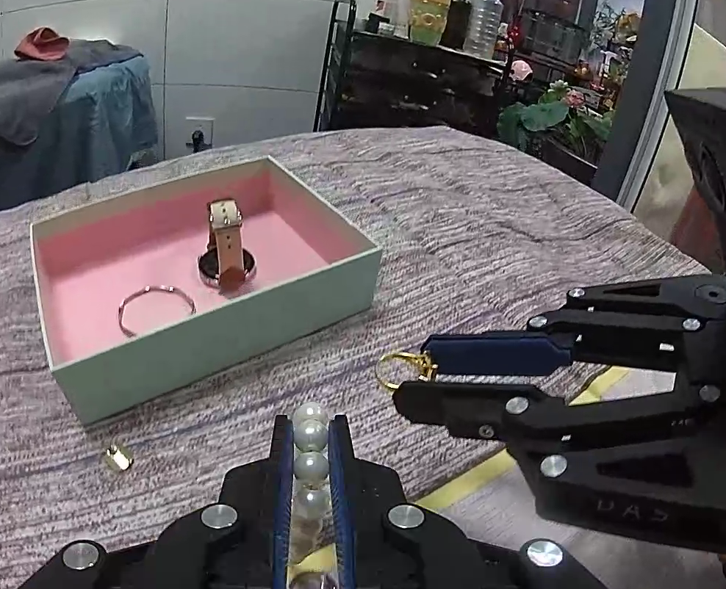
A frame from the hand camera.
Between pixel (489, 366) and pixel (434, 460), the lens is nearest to pixel (489, 366).
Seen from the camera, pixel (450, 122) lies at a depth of 89.8 centimetres.
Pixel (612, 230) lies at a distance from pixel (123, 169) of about 94.5 centimetres.
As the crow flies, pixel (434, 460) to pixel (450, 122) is 82.9 centimetres.
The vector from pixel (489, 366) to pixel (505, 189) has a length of 37.3 centimetres.
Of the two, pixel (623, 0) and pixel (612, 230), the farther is pixel (623, 0).
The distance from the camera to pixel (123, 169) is 88.3 centimetres.
